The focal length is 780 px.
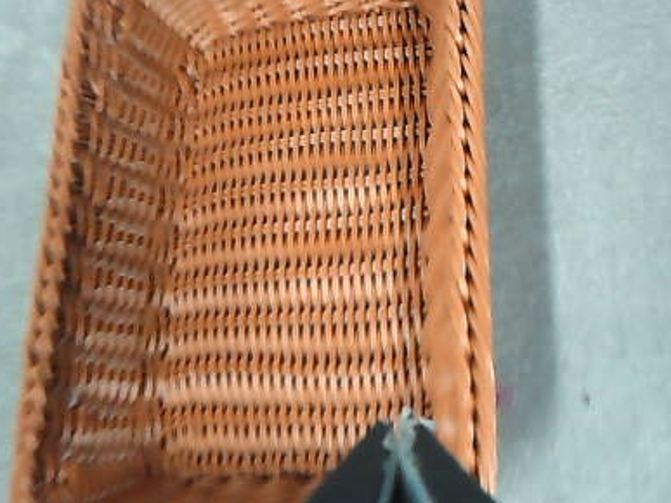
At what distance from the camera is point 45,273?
0.341m

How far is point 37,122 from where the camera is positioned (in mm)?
456

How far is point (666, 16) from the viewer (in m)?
0.358

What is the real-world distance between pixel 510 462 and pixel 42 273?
0.696 ft

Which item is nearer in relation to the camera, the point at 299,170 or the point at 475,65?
the point at 475,65

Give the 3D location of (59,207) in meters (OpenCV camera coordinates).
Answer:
(-0.118, -0.019, 0.353)

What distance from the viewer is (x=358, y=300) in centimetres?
34.9

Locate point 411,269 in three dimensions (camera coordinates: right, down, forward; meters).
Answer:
(0.034, 0.008, 0.347)

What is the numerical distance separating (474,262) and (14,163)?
0.928 feet

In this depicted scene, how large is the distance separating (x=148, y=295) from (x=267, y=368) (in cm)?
6.9

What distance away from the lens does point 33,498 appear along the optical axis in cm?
31.1

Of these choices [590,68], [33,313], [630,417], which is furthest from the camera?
[590,68]

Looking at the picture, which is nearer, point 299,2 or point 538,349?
point 538,349

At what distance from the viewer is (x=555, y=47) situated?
14.63 inches

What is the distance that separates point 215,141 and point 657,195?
213mm

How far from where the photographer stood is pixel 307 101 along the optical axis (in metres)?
0.389

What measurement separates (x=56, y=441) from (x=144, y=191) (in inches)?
4.87

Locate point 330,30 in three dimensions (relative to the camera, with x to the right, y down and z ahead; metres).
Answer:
(-0.002, -0.110, 0.397)

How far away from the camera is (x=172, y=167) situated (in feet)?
1.308

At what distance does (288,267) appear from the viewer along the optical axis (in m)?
0.364

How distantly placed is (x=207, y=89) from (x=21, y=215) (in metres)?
0.124

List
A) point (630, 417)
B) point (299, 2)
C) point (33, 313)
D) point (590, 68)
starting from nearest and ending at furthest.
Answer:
point (630, 417) → point (33, 313) → point (590, 68) → point (299, 2)

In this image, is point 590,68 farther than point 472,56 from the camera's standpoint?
Yes
